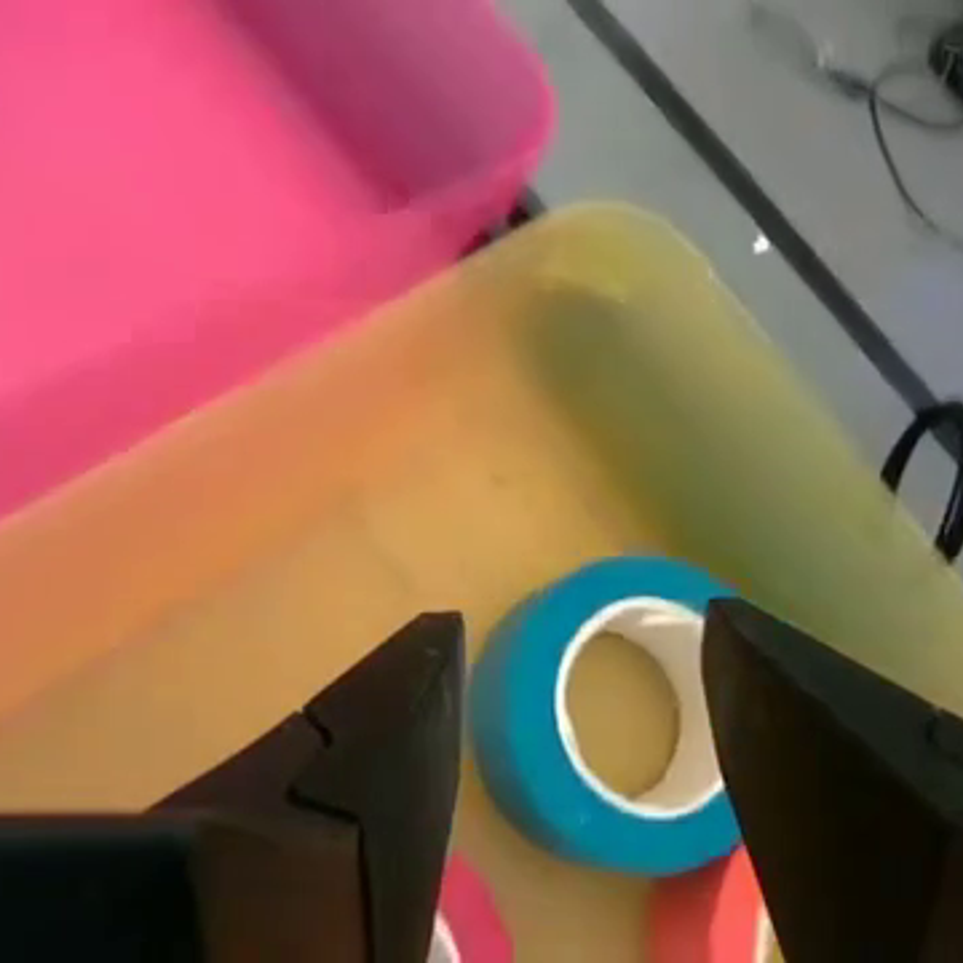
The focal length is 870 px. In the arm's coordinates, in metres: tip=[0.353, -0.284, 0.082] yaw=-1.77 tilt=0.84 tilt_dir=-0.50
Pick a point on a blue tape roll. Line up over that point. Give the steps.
Blue tape roll: pixel (544, 787)
Spot straight below the gripper: (429, 732)
Offset right in the picture ≈ 0.018 m
Offset up in the picture ≈ -0.013 m
Picture right, in the arm's axes = (cos(yaw), sin(yaw)) = (cos(-1.77), sin(-1.77)) = (-0.198, -0.980)
Picture up, in the arm's axes = (-sin(yaw), cos(yaw)) = (0.980, -0.198)
Move = offset right × picture right + offset up × picture up = 0.018 × (-0.198, -0.980) + (-0.013) × (0.980, -0.198) = (-0.016, -0.015) m
Target = tip + move = (0.353, -0.284) + (-0.016, -0.015) = (0.337, -0.299) m
Distance to move = √((-0.016)² + (-0.015)²) = 0.022 m
Lined up to begin with (within 0.02 m)? 0.022 ≥ 0.02, so no
